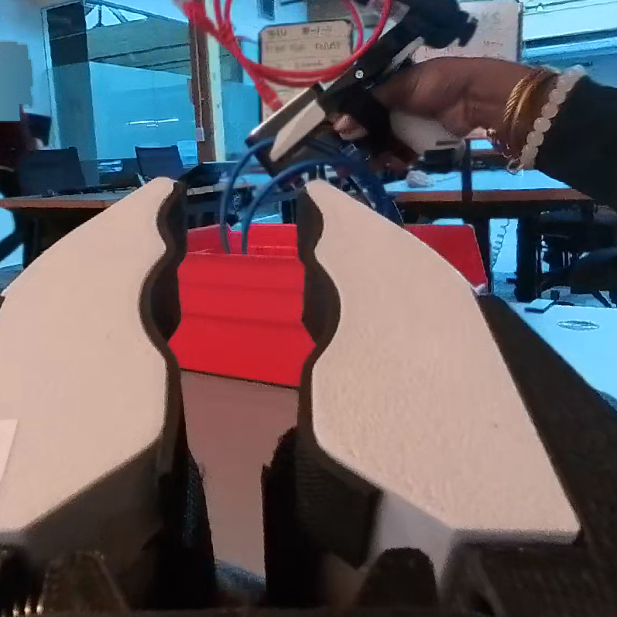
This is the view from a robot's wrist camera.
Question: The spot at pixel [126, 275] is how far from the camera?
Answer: approx. 0.096 m

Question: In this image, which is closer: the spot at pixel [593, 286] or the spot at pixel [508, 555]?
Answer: the spot at pixel [508, 555]

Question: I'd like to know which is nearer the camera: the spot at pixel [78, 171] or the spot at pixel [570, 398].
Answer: the spot at pixel [570, 398]

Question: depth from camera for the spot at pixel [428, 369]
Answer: approx. 0.084 m

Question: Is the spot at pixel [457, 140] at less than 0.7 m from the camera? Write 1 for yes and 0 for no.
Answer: 1

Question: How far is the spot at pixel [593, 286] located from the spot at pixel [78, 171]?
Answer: approx. 2.602 m

